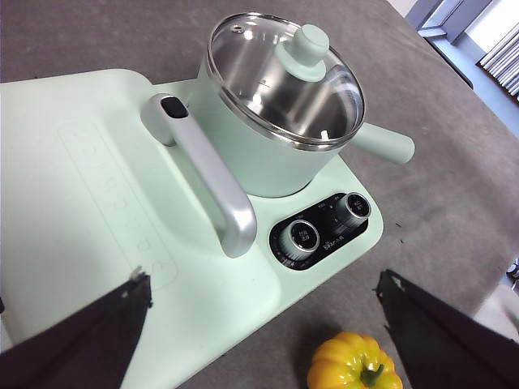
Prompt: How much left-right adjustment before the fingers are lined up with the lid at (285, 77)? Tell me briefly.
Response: 1.6 cm to the right or so.

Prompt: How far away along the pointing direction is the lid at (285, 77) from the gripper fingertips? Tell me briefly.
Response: The lid at (285, 77): 22.6 cm.

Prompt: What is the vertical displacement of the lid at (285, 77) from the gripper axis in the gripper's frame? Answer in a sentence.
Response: Moving 5.5 cm up aligns it.

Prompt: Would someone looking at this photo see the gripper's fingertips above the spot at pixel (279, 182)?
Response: No.

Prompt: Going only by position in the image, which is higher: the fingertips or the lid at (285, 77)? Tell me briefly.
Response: The lid at (285, 77) is higher in the image.

